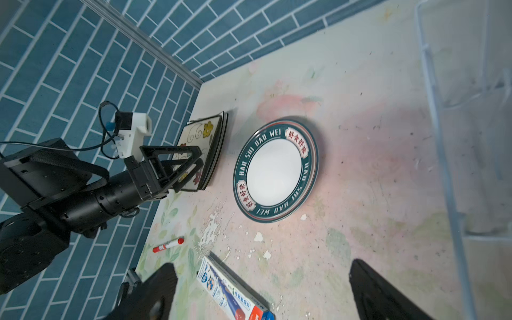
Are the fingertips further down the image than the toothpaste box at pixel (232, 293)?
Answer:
no
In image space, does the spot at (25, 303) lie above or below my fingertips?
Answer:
below
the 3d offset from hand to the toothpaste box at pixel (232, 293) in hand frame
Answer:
left by 48 mm, down by 256 mm, forward by 138 mm
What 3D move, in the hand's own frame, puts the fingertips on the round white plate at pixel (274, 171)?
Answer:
right by 34 mm, down by 92 mm, forward by 276 mm
